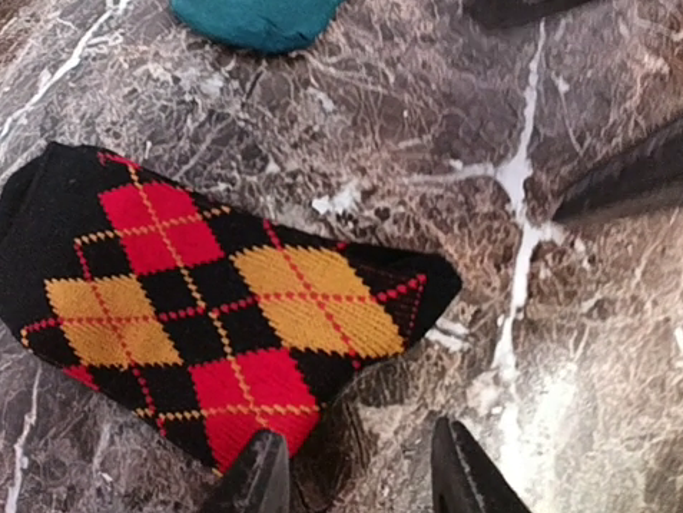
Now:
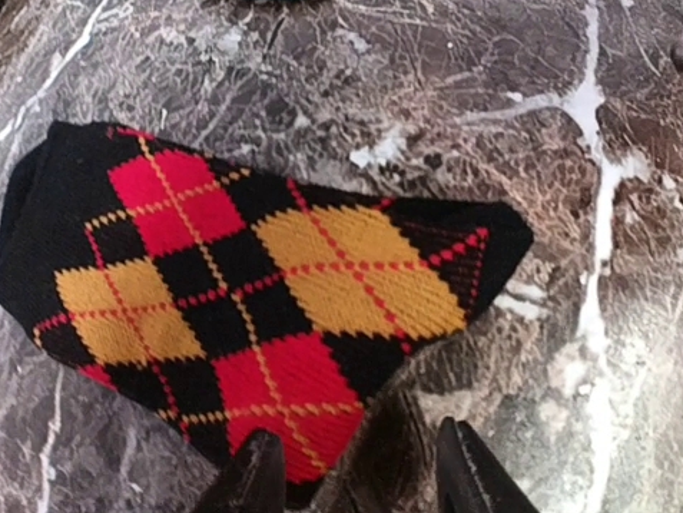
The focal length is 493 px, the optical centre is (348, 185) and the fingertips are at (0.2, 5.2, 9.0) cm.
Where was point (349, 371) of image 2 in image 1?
[310, 381]
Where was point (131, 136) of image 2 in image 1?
[121, 164]
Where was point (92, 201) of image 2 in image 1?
[82, 219]
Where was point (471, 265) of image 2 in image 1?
[411, 303]
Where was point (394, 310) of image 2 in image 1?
[348, 334]
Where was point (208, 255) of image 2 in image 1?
[188, 278]
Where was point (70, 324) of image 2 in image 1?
[59, 328]
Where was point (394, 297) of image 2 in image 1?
[349, 323]
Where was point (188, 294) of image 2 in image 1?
[169, 309]
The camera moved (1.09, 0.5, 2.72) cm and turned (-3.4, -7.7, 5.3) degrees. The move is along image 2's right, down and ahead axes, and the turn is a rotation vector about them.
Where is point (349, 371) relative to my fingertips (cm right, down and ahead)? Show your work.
In image 1: (310, 381)
Lens distortion: small
Corrected for the turn = (310, 381) rotated by (3.4, 7.7, -5.3) degrees = (393, 348)
Disparity in x = 393 - 349 = 44 px
Pixels from centre = 393 - 348 = 45 px
Depth = (focal length * move right - pixels from centre * move ahead) / disparity = (493 * 1.09 - 45 * 2.72) / 44 = (537.37 - 122.4) / 44 = 414.97 / 44 = 9.4 cm
Right of the camera = (x - centre x) * depth / focal length = (349 - 348) * 9.4 / 493 = 0.0 cm
Down from the camera = (y - centre y) * depth / focal length = (371 - 185) * 9.4 / 493 = 3.5 cm
From the fingertips = (right, down, depth) - fingertips = (0.0, 3.5, 9.4) - (0.2, 5.2, 9.0) = (-0.2, -1.7, 0.4) cm
Between the fingers? maybe
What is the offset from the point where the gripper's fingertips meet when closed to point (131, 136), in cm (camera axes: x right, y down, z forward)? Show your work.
In image 1: (121, 164)
Lens distortion: large, but it mostly cancels out here
Corrected for the turn = (121, 164) rotated by (3.4, 7.7, -5.3) degrees = (194, 154)
Disparity in x = 194 - 131 = 63 px
Pixels from centre = 194 - 348 = -154 px
Depth = (focal length * move right - pixels from centre * move ahead) / disparity = (493 * 1.09 - (-154) * 2.72) / 63 = (537.37 - (-418.88)) / 63 = 956.25 / 63 = 15.2 cm
Right of the camera ~ -7.2 cm
Down from the camera ~ -1.6 cm
From the fingertips = (right, down, depth) - fingertips = (-7.2, -1.6, 15.2) - (0.2, 5.2, 9.0) = (-7.4, -6.8, 6.2) cm
Between the fingers? no
